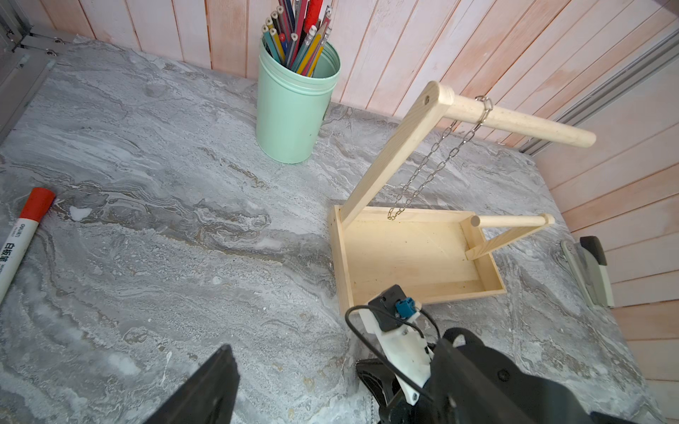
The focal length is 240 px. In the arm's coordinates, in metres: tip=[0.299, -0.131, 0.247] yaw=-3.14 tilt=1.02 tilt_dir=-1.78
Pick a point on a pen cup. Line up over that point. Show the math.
Pen cup: pixel (293, 96)
Spot straight below the gripper: (271, 357)
Gap right in the picture: about -0.021 m (measured in the arm's xy plane; from this camera angle, the point appears right of the landing spot)
Gap up in the picture: about 0.277 m
Picture right, in the arm's axes = (cos(yaw), sin(yaw)) = (cos(-3.14), sin(-3.14)) = (-1.000, -0.002)
Picture up, in the arm's axes = (-sin(yaw), cos(yaw)) = (0.002, -1.000)
Move = gap right * picture right + gap up * picture up = -0.021 * (-1.000, -0.002) + 0.277 * (0.002, -1.000) = (0.022, -0.277) m
New position = tip + move = (0.299, -0.131) + (0.022, -0.277) = (0.321, -0.408) m
Length of the move = sqrt(0.022^2 + (-0.277)^2) = 0.278 m
Lined up before the move (within 0.02 m)? 0.278 >= 0.02, so no
